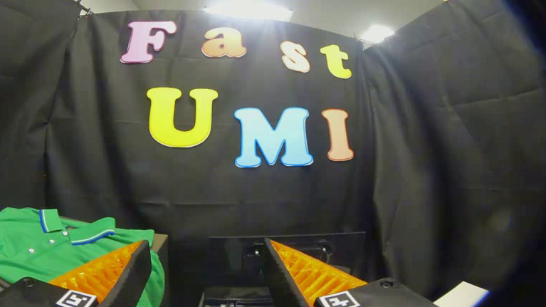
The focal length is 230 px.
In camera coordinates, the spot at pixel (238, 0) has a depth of 2.345 metres.
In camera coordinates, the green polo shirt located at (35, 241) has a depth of 0.187 metres.
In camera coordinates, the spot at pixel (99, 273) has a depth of 0.076 metres.
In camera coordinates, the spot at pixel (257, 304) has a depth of 0.465 metres.
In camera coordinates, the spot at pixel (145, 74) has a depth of 0.955 metres.
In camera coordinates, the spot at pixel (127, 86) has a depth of 0.900 metres.
